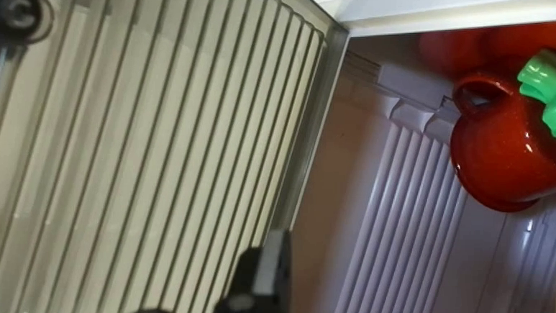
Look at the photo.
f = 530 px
How much farther from the viewer is the red mug at [505, 152] than the point at [243, 8] (cm)? Just the number.
Answer:
10.2
